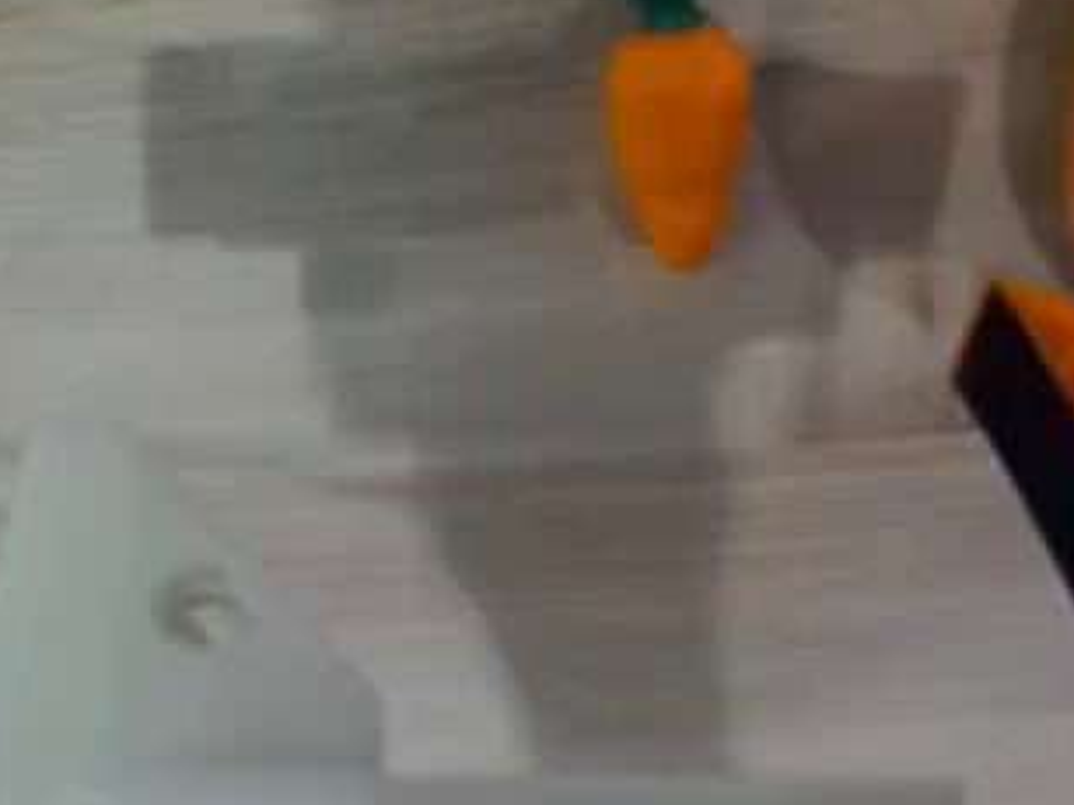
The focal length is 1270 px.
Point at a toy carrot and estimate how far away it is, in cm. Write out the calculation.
Pixel: (680, 71)
Opposite edges: (606, 90), (750, 90)
Size in the image = 750 - 606 = 144 px
True size ~ 2.8 cm
Depth = focal length * true size / size in the image = 1270 * 2.8 / 144 = 24.7 cm
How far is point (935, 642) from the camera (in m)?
0.33
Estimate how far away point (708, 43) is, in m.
0.26
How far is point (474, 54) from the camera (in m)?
0.29
